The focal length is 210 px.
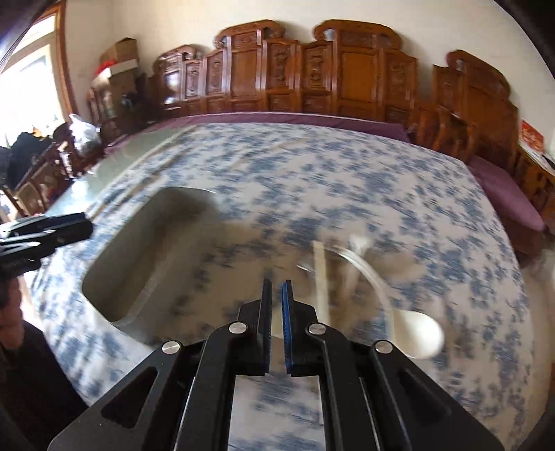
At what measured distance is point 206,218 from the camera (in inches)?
9.64

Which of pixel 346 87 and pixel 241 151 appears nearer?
pixel 241 151

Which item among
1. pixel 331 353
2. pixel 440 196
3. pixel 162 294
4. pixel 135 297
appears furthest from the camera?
pixel 440 196

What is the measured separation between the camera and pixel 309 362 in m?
0.067

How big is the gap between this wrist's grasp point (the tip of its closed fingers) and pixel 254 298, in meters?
0.102

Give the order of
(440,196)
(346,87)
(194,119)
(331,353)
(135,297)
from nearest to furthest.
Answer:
(331,353), (135,297), (440,196), (346,87), (194,119)

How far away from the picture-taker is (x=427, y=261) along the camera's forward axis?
23.4 centimetres

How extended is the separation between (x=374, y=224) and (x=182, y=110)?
5.676 feet

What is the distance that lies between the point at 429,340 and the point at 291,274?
0.568ft

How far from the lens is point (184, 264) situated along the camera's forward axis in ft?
0.730

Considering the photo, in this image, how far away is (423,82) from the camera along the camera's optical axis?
0.764 m

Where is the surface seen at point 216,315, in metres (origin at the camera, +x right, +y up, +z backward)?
(-0.064, -0.086, -0.210)

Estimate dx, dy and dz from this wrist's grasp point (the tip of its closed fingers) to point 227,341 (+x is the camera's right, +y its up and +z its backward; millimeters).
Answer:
(-19, -3, 59)

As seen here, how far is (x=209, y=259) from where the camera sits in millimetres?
263

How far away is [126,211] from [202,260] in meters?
0.250

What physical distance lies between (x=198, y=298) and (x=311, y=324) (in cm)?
17.9

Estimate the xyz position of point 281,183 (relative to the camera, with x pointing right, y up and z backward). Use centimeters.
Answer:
(0.9, 8.9, -37.1)

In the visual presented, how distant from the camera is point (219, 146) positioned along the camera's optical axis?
1.717 feet

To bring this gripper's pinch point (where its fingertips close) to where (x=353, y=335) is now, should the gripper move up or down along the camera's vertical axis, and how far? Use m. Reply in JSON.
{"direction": "down", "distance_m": 0.063}

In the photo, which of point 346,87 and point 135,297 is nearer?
point 135,297

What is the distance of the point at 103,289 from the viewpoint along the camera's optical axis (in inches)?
8.38

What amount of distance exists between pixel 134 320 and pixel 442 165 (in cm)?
68.8

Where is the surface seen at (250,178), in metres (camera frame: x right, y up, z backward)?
(-0.048, 0.104, -0.390)

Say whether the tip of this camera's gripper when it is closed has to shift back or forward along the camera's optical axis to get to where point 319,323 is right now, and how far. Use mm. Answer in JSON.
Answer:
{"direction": "back", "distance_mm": 47}

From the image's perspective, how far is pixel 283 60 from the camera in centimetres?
98.3

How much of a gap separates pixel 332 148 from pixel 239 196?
27.0 cm

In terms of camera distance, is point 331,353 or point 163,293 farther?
point 163,293
